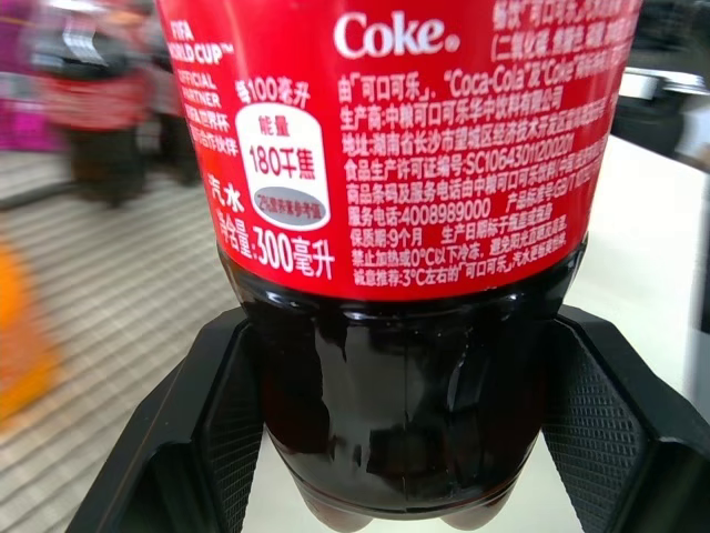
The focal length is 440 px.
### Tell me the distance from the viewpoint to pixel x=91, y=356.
247 millimeters.

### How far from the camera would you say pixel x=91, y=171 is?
295 millimeters.

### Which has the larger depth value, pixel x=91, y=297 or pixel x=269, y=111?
Pixel x=91, y=297.

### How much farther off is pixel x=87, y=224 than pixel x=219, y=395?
257 millimeters.

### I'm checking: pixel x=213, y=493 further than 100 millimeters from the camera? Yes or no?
No.

